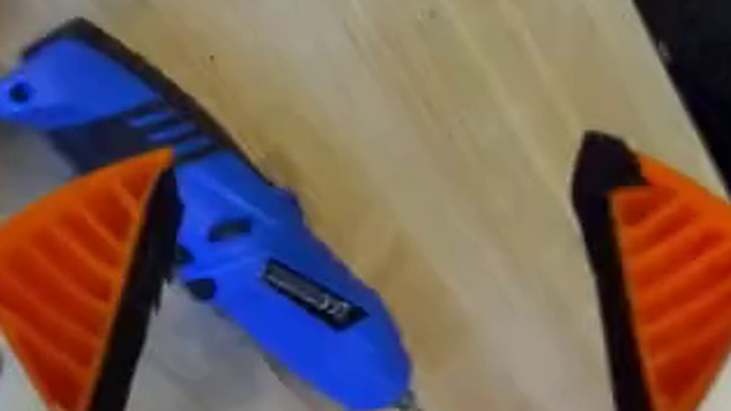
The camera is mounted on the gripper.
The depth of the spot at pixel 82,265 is 0.14 m.
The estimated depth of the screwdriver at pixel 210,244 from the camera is 0.26 m.
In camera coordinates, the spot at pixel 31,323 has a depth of 0.13 m.
